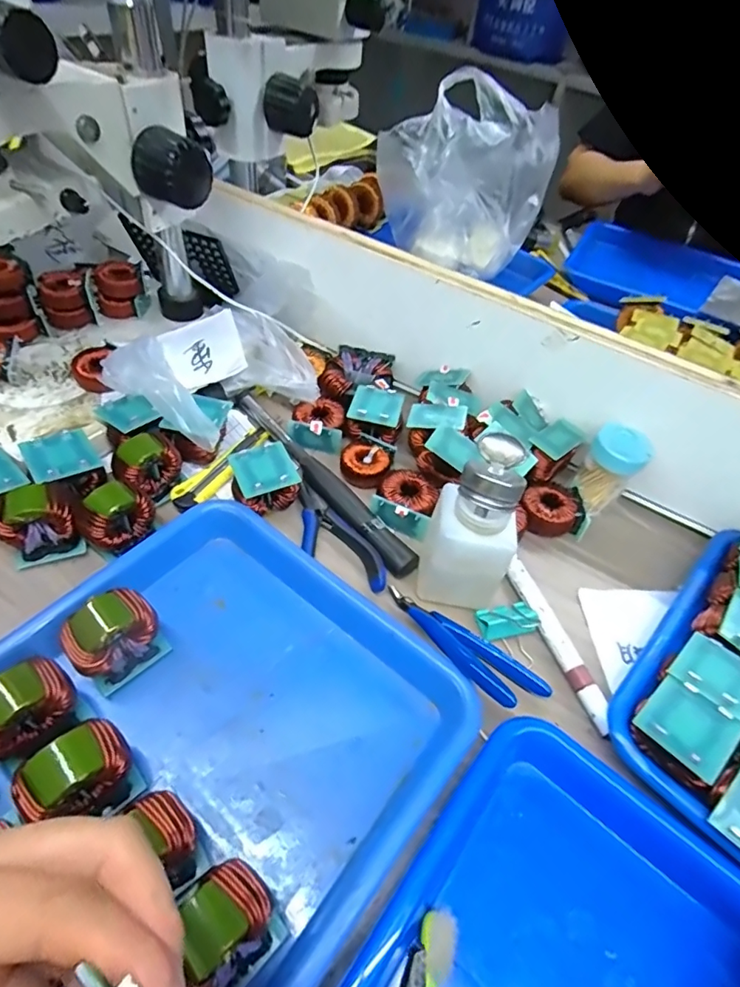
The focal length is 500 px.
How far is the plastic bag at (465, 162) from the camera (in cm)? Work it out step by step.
Opposite edges: (490, 75), (407, 252)
Physical size ≈ 24.5 cm
Apparent size = √((490 - 407)² + (252 - 75)²) = 195 px
Depth = focal length · physical size / apparent size = 500 · 24.5 / 195 = 62.8 cm
